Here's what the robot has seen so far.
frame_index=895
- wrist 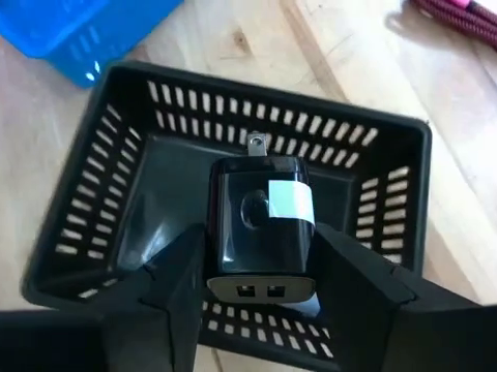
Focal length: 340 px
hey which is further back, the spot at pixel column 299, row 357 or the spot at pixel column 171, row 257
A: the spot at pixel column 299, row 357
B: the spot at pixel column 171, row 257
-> A: the spot at pixel column 299, row 357
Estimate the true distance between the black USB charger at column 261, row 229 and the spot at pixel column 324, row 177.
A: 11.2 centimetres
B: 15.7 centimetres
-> A: 11.2 centimetres
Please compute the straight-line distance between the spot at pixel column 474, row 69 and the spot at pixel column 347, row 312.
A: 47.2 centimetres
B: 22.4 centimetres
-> B: 22.4 centimetres
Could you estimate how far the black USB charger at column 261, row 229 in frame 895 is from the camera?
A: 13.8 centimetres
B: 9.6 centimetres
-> B: 9.6 centimetres
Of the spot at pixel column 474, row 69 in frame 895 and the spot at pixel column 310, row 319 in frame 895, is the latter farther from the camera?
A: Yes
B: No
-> B: No
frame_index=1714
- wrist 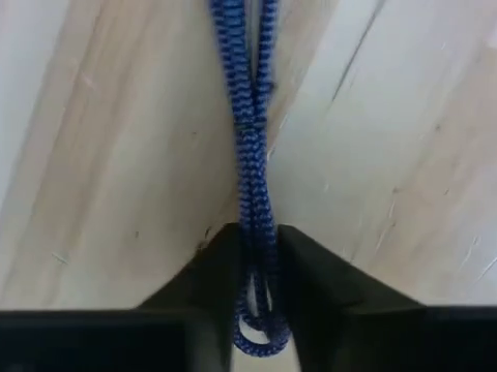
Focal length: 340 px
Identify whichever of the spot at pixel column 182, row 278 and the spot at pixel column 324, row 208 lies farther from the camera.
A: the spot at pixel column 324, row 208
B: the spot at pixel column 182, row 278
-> A: the spot at pixel column 324, row 208
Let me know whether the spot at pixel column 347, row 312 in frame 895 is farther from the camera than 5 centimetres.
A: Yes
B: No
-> A: Yes
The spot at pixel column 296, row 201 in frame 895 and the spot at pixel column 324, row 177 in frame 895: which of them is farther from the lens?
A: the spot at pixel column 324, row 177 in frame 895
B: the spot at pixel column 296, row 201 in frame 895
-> A: the spot at pixel column 324, row 177 in frame 895
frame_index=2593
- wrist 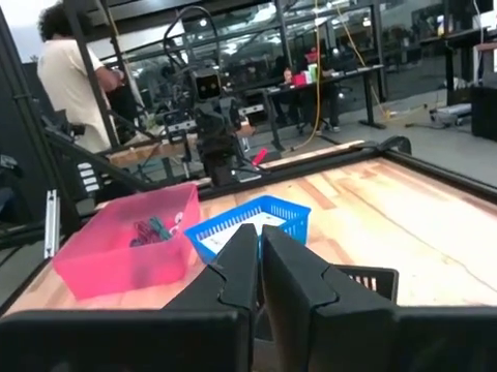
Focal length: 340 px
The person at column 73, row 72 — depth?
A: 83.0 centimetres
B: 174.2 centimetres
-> B: 174.2 centimetres
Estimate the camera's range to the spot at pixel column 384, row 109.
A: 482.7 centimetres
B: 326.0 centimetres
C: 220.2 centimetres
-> A: 482.7 centimetres
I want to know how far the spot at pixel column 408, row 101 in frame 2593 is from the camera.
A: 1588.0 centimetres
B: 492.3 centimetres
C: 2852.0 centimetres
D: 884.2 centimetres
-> B: 492.3 centimetres
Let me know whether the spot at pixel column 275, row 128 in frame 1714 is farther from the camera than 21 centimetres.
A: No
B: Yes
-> A: No
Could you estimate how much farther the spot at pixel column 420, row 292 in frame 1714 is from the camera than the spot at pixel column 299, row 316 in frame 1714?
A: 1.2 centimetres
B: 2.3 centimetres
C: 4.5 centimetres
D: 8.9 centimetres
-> B: 2.3 centimetres
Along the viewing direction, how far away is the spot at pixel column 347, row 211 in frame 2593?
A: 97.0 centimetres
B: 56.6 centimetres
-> B: 56.6 centimetres
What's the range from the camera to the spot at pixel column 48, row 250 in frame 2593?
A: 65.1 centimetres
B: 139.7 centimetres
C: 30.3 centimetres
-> A: 65.1 centimetres
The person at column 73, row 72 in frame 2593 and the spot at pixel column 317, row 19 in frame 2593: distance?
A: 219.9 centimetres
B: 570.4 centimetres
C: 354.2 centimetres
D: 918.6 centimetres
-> C: 354.2 centimetres
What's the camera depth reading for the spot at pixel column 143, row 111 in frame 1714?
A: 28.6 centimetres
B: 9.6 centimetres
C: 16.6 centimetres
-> B: 9.6 centimetres
